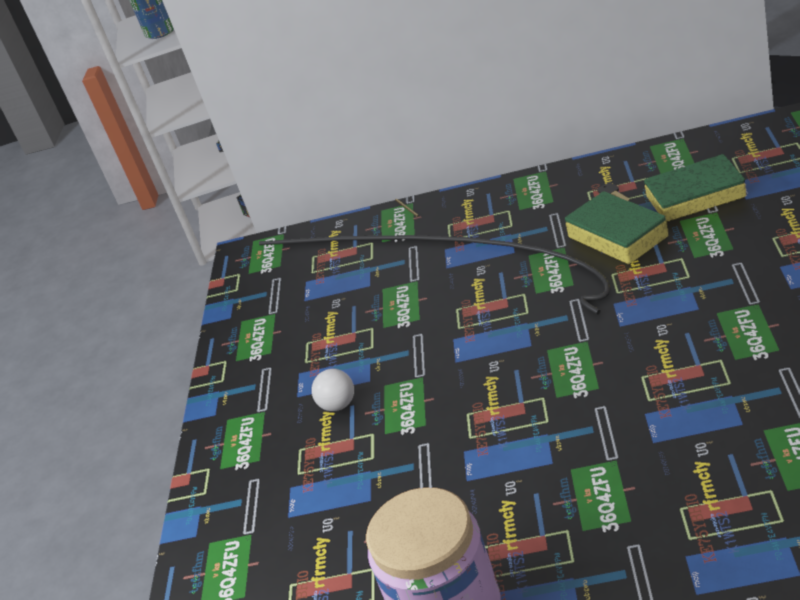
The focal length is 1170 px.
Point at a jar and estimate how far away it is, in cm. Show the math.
Location: (429, 549)
Opposite edges: (367, 544), (484, 544)
Span in the image = 484 - 367 = 117 px
Physical span ~ 8.9 cm
Depth = focal length * physical span / span in the image = 1170 * 8.9 / 117 = 89.0 cm
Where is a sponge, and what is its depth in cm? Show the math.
Location: (616, 227)
Opposite edges: (575, 211), (657, 243)
Span in the image = sqrt((657 - 575)**2 + (243 - 211)**2) = 88 px
Physical span ~ 10.1 cm
Depth = focal length * physical span / span in the image = 1170 * 10.1 / 88 = 134.3 cm
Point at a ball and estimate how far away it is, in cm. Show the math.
Location: (333, 390)
Opposite edges: (312, 390), (353, 390)
Span in the image = 353 - 312 = 41 px
Physical span ~ 4.1 cm
Depth = focal length * physical span / span in the image = 1170 * 4.1 / 41 = 117.0 cm
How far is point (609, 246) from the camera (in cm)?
127.2
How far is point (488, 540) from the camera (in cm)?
100.7
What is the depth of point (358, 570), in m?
1.019
